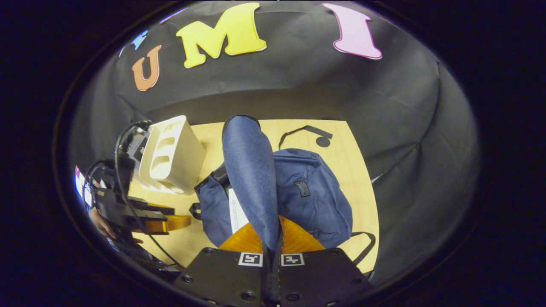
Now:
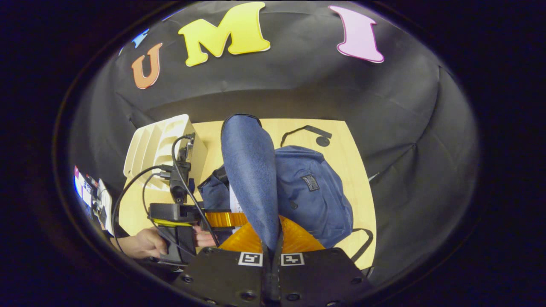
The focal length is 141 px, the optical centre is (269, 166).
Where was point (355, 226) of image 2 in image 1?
[356, 228]
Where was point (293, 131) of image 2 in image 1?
[293, 131]
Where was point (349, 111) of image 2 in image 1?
[350, 111]
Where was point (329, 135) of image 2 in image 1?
[330, 136]
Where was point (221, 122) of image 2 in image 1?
[221, 123]
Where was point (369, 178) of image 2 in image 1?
[372, 180]
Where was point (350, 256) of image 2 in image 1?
[352, 258]
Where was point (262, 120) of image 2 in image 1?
[261, 121]
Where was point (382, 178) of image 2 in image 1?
[386, 179]
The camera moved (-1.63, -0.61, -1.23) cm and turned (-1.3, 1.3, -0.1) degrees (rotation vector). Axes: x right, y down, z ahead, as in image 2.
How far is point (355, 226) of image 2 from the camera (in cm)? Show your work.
In image 1: (356, 228)
Lens distortion: too large to triangulate
Estimated depth ≈ 32.7 cm
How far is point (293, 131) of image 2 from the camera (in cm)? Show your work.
In image 1: (293, 131)
Lens distortion: too large to triangulate
Estimated depth ≈ 55.4 cm
